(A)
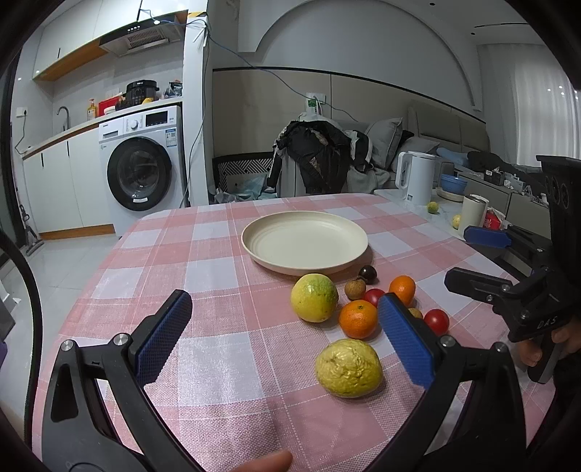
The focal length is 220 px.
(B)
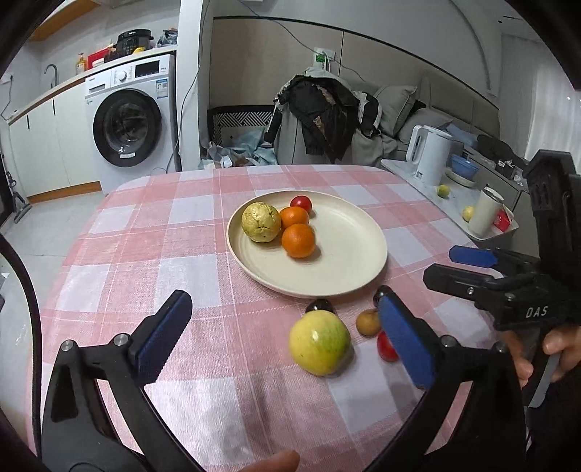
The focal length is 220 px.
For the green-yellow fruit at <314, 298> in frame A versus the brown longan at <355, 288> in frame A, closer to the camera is the green-yellow fruit.
